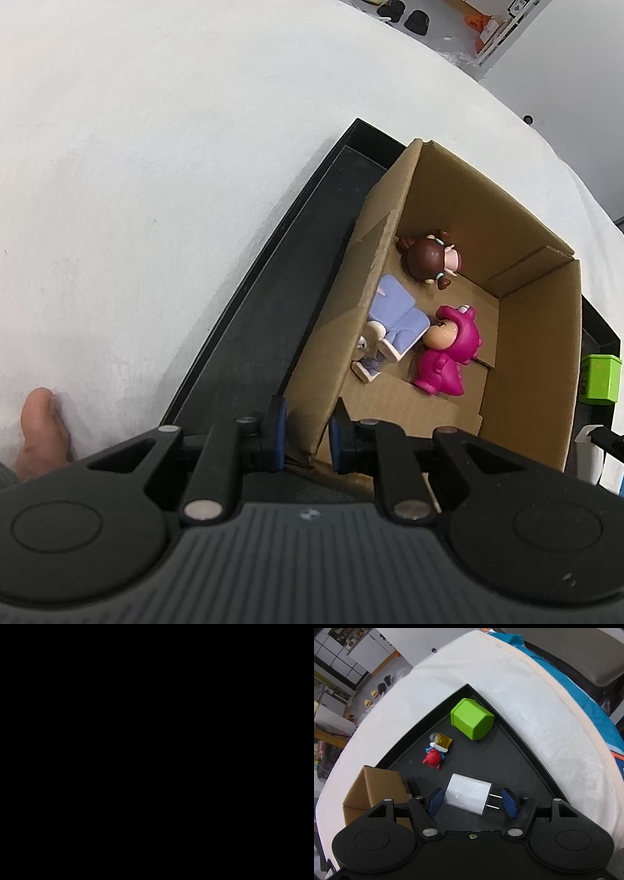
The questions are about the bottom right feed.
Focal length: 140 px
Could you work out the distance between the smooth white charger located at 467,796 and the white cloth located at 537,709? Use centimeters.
17.3 centimeters

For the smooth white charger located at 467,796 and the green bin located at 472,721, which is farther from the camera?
the green bin

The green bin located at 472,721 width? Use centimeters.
6.7 centimeters

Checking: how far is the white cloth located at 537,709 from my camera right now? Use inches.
8.2 inches

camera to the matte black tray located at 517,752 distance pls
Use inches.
8.0 inches

